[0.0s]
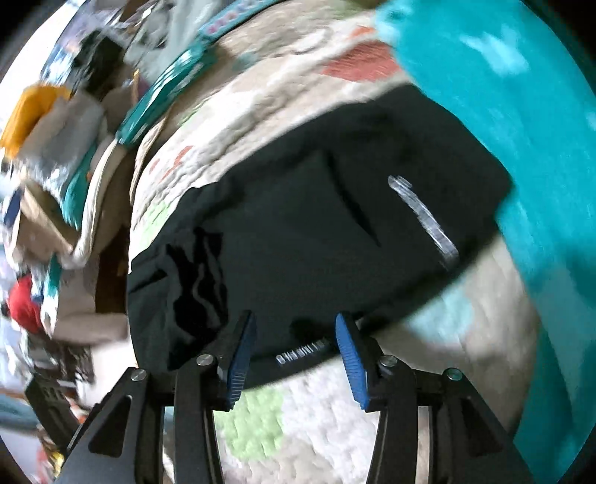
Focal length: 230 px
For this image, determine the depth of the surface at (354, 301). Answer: 14.1 centimetres
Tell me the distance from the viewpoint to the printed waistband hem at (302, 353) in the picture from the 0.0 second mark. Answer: 15.2 centimetres
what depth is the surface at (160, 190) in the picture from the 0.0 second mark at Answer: 31.3 centimetres
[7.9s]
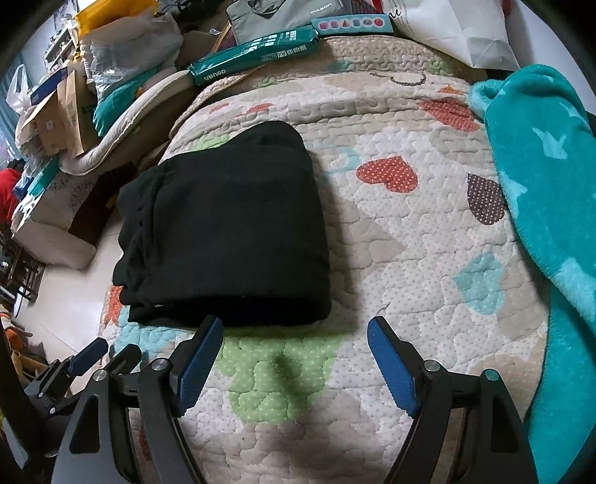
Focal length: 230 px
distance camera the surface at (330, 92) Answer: 32.2 centimetres
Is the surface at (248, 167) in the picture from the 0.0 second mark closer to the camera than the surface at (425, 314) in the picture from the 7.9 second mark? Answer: no
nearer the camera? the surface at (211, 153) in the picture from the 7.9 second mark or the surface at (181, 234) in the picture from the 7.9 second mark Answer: the surface at (181, 234) in the picture from the 7.9 second mark
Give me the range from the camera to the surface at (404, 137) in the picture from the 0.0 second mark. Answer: 14.5 centimetres
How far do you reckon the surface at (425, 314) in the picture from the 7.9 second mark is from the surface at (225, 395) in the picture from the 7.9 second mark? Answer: 15.4 centimetres
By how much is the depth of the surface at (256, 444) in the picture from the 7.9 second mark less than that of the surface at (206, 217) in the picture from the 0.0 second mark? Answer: 10.3 centimetres
